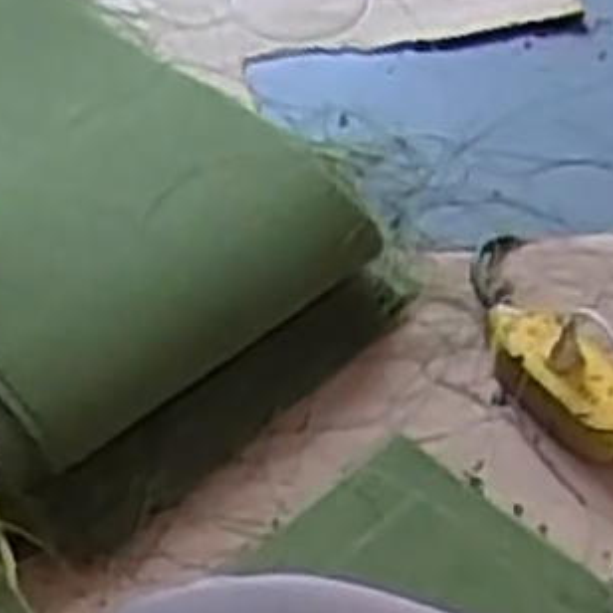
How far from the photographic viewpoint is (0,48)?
1.152 metres

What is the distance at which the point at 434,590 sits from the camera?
950 mm

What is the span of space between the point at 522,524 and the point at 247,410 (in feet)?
0.647

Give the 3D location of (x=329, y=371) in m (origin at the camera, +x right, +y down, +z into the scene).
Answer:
(0.015, 0.045, 1.057)

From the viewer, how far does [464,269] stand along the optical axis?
1107 mm

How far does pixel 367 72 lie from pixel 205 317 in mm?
315

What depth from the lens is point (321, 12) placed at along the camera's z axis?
1.322 meters

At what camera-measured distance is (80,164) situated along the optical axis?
1084mm

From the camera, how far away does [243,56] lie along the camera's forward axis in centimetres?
129.2

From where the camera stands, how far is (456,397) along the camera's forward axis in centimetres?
104.4

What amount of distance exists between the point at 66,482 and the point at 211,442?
113 mm

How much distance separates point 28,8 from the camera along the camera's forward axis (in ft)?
3.977

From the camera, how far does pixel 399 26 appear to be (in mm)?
1318

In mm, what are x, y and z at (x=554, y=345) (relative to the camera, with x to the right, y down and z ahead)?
(163, 26, 1022)

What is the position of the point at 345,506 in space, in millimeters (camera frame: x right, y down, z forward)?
(24, 127, 971)
